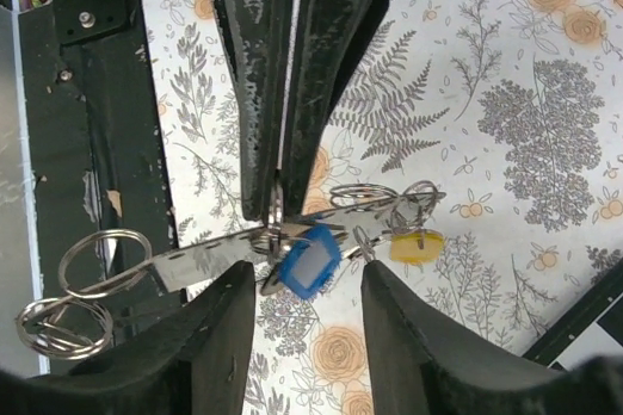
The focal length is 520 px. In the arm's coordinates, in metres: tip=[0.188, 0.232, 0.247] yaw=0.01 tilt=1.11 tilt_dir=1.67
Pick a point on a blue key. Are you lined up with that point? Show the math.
Blue key: pixel (307, 268)
Going straight down, the gripper lands at: (307, 271)
Offset right in the picture ≈ 0.002 m
Offset up in the picture ≈ 0.000 m
Picture right, in the arm's axes = (cos(yaw), sin(yaw)) = (cos(0.01), sin(0.01)) = (1.000, 0.010)
Picture up, in the arm's axes = (-sin(yaw), cos(yaw)) = (-0.010, 1.000)
Move = offset right × picture right + offset up × picture up = 0.002 × (1.000, 0.010) + 0.000 × (-0.010, 1.000) = (0.002, 0.000) m
Goal = tip + move = (0.188, 0.232) + (0.002, 0.000) = (0.190, 0.232) m
Length of the move = √(0.002² + 0.000²) = 0.002 m
Lined up (within 0.02 m)? 0.002 < 0.02, so yes
